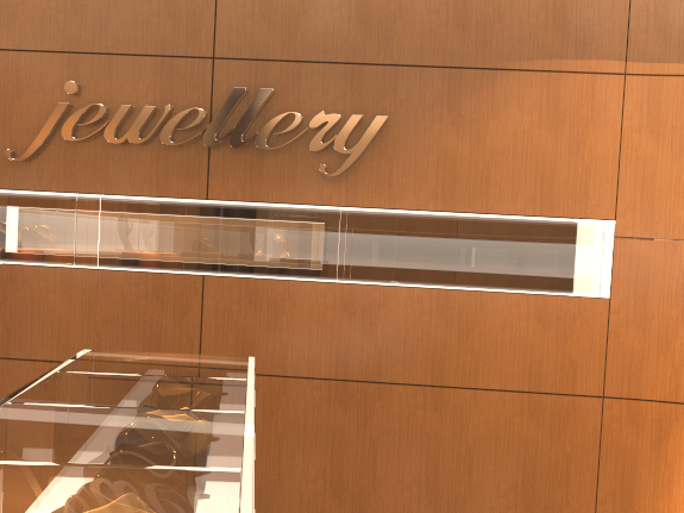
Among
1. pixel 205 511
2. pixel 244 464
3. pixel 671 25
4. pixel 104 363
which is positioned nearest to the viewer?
pixel 205 511

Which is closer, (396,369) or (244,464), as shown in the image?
(244,464)

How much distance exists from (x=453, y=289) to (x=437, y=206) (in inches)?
17.5

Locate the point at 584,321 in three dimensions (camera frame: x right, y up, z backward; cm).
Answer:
(126, -34, -545)

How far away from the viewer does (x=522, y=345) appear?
548 centimetres

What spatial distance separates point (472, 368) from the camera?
5.51m

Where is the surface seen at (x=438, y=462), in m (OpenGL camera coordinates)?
(0.51, -1.09, -5.53)

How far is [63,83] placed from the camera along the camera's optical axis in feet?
18.8

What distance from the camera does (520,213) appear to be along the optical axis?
18.0ft

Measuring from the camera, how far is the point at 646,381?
540 centimetres

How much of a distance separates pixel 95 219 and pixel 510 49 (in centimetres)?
237

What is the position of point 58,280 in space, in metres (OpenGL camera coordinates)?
(-1.53, -0.13, -5.74)

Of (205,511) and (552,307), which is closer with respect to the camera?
(205,511)

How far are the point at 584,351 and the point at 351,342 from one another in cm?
122

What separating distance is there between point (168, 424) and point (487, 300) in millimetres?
3432

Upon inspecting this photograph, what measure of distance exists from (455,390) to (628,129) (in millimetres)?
1620

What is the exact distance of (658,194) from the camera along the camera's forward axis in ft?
17.7

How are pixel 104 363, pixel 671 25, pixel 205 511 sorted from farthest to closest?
1. pixel 671 25
2. pixel 104 363
3. pixel 205 511

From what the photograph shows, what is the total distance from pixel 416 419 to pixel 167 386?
286cm

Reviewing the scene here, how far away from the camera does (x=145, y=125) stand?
18.7 ft

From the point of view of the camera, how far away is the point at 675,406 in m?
5.36

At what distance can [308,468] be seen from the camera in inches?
220
